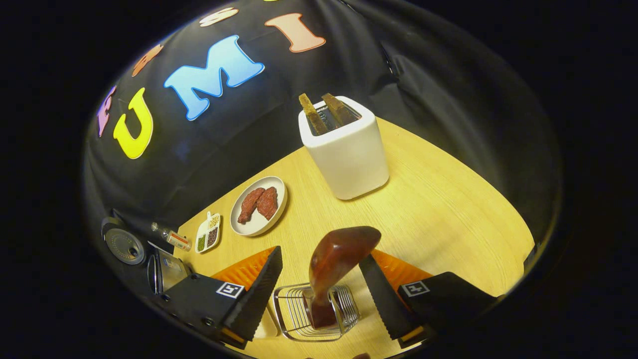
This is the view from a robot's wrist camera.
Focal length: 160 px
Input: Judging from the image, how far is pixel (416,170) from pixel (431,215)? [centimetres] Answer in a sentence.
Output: The straight-line distance between pixel (416,170) and pixel (431,215) is 11.7 centimetres.
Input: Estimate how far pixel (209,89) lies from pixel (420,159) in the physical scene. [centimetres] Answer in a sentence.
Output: Measured point to point, pixel (420,159) and pixel (209,89) are 69.9 centimetres apart.
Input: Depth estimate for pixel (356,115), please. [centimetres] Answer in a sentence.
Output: The estimated depth of pixel (356,115) from the camera is 23.2 centimetres.
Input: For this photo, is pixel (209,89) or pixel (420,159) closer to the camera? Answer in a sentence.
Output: In the comparison between pixel (209,89) and pixel (420,159), the closer to the camera is pixel (420,159).
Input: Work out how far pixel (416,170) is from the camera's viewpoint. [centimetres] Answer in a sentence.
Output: The depth at pixel (416,170) is 28.9 centimetres.
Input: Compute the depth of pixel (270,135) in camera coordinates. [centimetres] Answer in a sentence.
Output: Looking through the camera, pixel (270,135) is about 55.8 centimetres away.
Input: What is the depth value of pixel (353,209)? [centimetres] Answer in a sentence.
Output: Measured from the camera, pixel (353,209) is 29.8 centimetres away.
